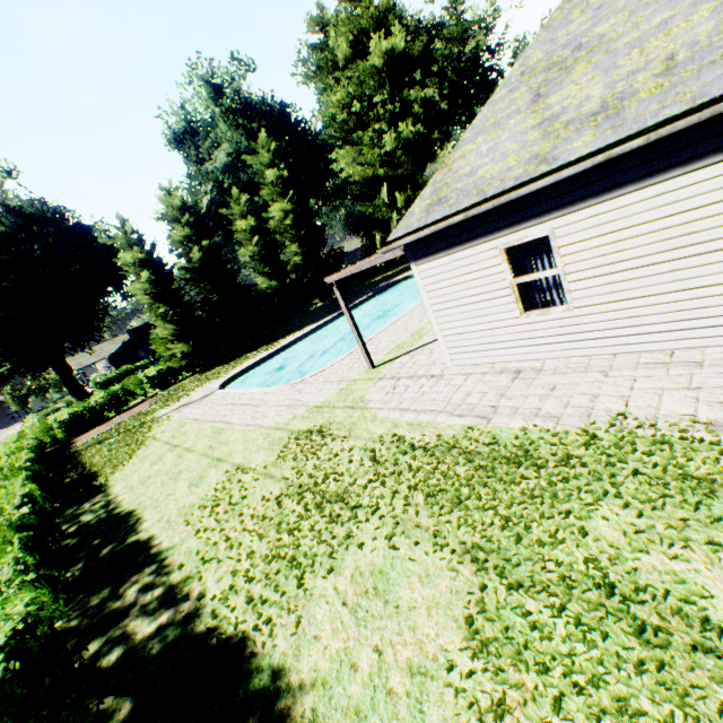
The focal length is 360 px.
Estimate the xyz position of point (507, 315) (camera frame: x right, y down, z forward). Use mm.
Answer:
(3084, -965, 7621)

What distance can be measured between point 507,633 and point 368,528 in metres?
2.27

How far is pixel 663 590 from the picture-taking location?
2980 mm

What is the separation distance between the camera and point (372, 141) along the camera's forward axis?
3231 centimetres

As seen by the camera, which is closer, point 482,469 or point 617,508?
point 617,508

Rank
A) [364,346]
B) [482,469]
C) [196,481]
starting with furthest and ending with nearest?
[364,346] → [196,481] → [482,469]

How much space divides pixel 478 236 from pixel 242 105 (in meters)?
45.7

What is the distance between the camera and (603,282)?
20.4 ft

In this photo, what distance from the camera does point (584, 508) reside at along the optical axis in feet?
13.1

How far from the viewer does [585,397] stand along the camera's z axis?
19.2 ft

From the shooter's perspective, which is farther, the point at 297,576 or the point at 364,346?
the point at 364,346

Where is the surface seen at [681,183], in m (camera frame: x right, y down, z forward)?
(4.47, -2.49, 5.05)

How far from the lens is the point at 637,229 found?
559 centimetres

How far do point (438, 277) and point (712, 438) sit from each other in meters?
5.44

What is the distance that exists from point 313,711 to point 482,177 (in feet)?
26.2

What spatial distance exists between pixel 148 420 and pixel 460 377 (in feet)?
57.6

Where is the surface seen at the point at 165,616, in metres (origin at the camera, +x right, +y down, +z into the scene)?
(-2.82, 3.66, 5.20)

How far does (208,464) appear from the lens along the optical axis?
991 cm

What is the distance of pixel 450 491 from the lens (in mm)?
5133

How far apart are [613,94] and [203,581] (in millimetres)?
9565

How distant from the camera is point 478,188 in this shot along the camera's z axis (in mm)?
6789

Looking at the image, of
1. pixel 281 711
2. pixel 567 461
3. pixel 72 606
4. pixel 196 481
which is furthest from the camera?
pixel 196 481

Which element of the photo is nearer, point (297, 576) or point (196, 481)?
point (297, 576)
